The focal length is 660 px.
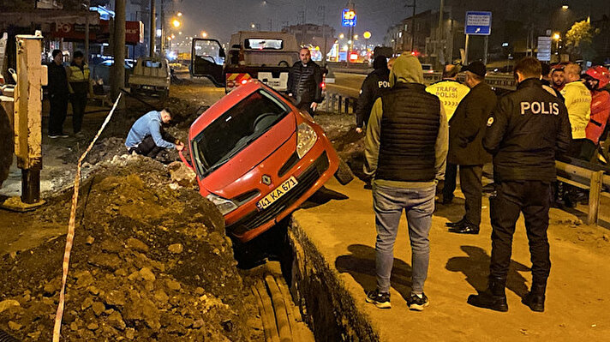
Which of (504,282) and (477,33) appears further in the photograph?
(477,33)

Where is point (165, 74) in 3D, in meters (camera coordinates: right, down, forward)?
(-6.10, -4.24, 28.88)

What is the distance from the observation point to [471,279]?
221 inches

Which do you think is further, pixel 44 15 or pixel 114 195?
pixel 44 15

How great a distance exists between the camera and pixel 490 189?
9445mm

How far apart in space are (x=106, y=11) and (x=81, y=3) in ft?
38.6

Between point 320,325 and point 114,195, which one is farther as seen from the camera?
point 114,195

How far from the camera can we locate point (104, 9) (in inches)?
2218

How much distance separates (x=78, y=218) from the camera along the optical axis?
305 inches

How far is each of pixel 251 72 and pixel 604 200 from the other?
36.2 ft

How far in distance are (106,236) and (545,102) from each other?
12.5ft

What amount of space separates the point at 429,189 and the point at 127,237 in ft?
9.69

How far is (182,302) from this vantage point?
5.33m

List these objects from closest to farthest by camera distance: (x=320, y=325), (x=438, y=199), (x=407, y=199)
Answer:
1. (x=407, y=199)
2. (x=320, y=325)
3. (x=438, y=199)

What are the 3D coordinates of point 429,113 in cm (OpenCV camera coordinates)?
(86, -40, 455)

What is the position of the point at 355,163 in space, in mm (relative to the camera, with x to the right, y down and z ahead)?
(926, -140, 11969)

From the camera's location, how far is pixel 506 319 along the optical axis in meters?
4.71

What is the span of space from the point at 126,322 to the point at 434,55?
6533 cm

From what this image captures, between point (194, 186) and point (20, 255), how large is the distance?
271 cm

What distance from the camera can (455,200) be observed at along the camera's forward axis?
886cm

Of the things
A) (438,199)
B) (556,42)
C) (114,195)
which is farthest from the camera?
(556,42)

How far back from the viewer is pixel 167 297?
522 cm

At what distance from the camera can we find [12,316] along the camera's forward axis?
4523 millimetres
